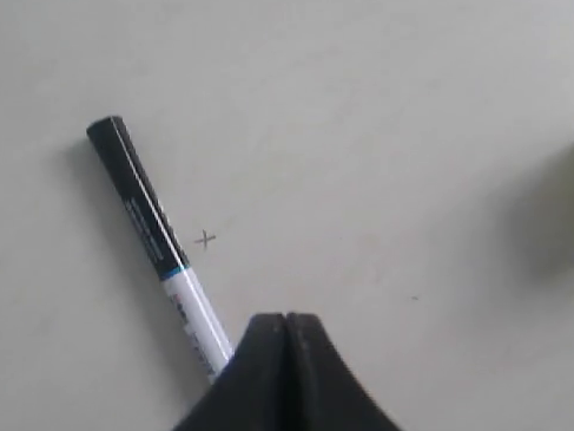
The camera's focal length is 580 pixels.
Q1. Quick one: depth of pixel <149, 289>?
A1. 0.266 m

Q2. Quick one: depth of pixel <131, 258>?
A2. 0.266 m

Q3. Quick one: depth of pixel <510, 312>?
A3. 0.283 m

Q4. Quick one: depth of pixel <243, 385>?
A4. 0.088 m

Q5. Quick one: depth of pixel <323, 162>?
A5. 0.278 m

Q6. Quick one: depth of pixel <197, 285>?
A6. 0.265 m

